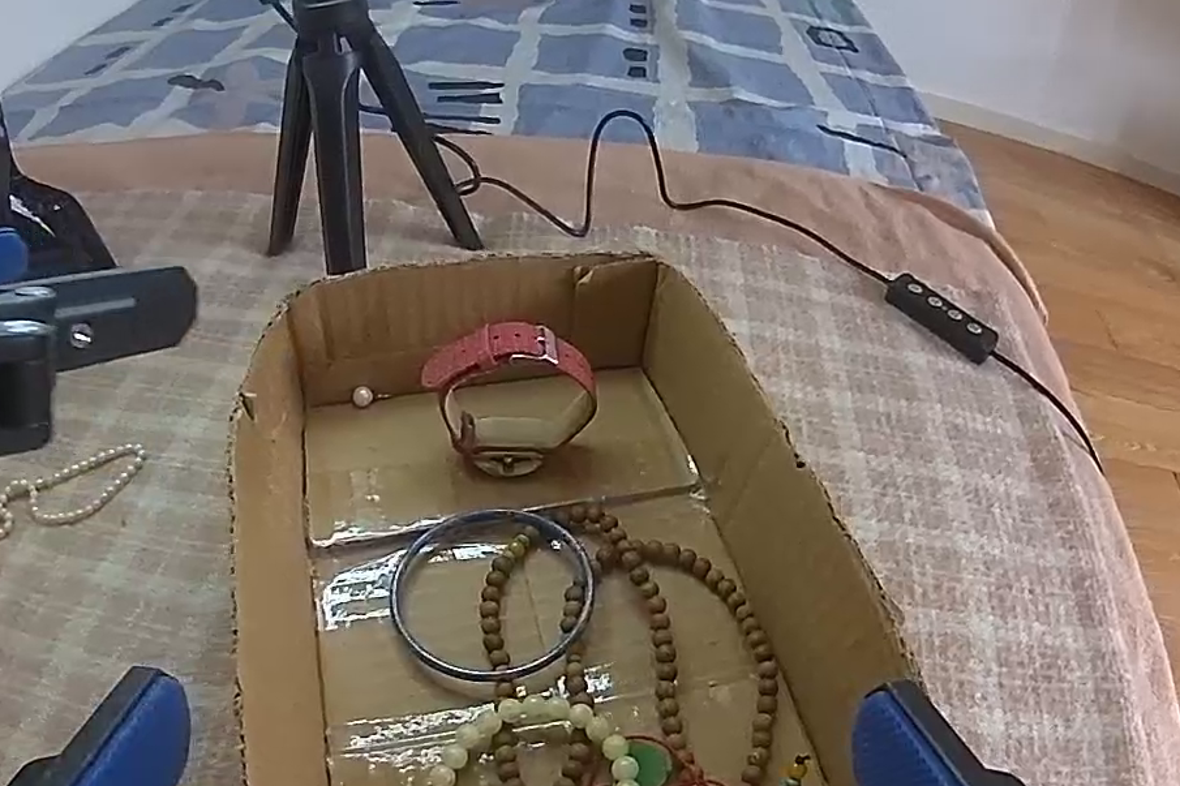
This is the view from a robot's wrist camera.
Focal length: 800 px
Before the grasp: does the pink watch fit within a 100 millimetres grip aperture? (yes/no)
yes
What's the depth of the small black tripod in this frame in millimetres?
312
